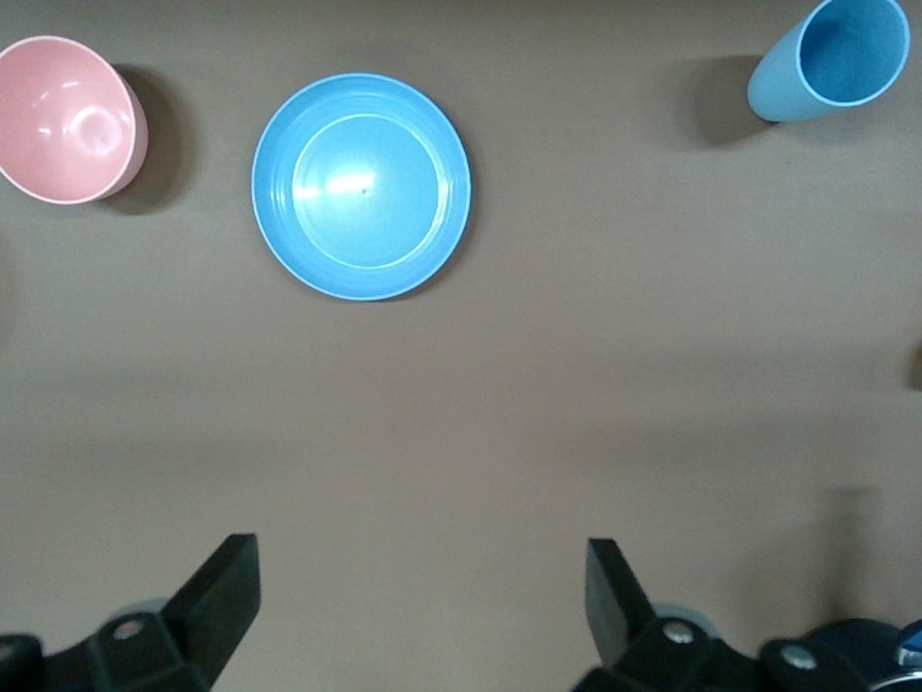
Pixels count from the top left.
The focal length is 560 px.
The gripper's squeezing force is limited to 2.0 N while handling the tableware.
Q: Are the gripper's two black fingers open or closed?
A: The gripper is open, with a wide gap between its fingers.
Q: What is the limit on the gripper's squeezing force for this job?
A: The squeezing force is limited to 2.0 N.
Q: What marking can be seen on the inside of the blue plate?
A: It has a circular ring inside its rim.
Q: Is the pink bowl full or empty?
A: Empty
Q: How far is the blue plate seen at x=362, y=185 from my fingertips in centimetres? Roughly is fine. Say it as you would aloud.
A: Forty-two centimetres
